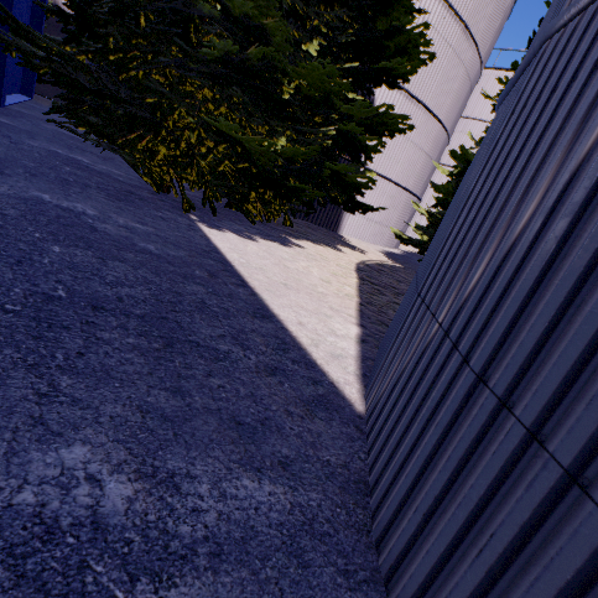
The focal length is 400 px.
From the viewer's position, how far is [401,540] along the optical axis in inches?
64.9

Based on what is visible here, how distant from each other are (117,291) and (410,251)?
895 inches

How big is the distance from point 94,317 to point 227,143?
19.1 ft

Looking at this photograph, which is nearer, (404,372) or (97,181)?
(404,372)

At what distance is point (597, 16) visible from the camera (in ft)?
6.45

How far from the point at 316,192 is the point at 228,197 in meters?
2.13

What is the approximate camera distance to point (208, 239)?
653cm

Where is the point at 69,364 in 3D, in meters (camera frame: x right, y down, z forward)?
(-1.31, 0.38, 2.24)

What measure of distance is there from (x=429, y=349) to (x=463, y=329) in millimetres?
384

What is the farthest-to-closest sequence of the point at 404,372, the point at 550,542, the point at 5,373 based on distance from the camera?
1. the point at 404,372
2. the point at 5,373
3. the point at 550,542

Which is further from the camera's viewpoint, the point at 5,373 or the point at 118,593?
the point at 5,373

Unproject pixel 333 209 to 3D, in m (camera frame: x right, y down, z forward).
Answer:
(1.41, -3.63, 16.54)

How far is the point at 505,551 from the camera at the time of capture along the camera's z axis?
1138 mm

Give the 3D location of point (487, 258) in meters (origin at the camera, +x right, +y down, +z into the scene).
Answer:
(0.94, -0.20, 2.00)

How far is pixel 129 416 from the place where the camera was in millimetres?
2030

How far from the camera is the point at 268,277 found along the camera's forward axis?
5.72 meters

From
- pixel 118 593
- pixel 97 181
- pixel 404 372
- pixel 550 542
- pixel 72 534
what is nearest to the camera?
pixel 550 542

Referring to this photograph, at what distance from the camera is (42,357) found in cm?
222

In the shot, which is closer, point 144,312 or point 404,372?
point 404,372

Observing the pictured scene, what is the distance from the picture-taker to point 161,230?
5887 millimetres

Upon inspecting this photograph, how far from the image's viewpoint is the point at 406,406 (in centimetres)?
220

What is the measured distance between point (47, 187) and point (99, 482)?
543cm

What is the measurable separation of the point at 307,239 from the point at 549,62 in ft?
29.5
